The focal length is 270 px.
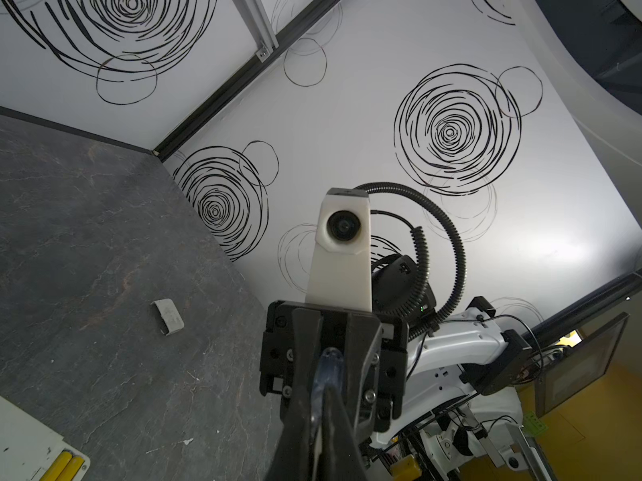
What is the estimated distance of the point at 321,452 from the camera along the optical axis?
0.07m

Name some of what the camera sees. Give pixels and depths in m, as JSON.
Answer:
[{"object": "small white plastic cover", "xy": [168, 317], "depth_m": 0.427}]

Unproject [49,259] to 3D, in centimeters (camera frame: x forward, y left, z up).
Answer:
(33.2, 34.1, -2.2)

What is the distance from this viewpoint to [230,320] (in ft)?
1.91

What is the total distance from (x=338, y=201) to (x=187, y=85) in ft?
2.21

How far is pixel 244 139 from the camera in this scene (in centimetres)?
77.3

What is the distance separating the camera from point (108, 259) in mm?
405

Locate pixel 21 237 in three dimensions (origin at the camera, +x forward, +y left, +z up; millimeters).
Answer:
(318, 362, 4)

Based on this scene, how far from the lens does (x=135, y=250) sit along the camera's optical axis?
1.520ft

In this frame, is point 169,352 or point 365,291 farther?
point 169,352

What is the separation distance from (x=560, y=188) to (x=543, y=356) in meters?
0.43

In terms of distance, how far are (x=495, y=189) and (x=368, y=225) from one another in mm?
720

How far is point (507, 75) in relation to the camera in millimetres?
705

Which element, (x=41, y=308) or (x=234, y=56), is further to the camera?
(x=234, y=56)

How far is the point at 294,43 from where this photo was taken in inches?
29.10

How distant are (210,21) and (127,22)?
0.16 m

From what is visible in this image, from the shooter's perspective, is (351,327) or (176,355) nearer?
(351,327)

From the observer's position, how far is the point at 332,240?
0.18 metres
